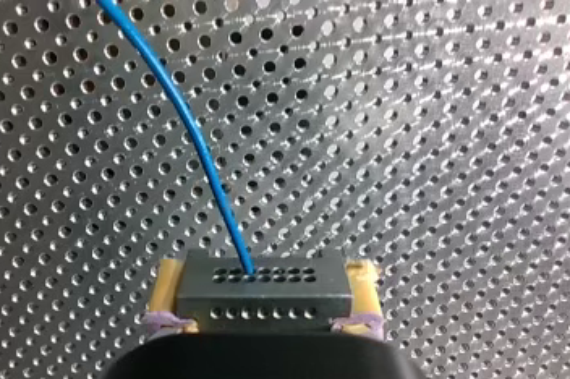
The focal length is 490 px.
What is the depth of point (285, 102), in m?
0.33
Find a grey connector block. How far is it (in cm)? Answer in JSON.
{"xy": [263, 302], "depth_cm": 11.2}
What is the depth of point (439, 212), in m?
0.36
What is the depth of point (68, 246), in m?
0.36
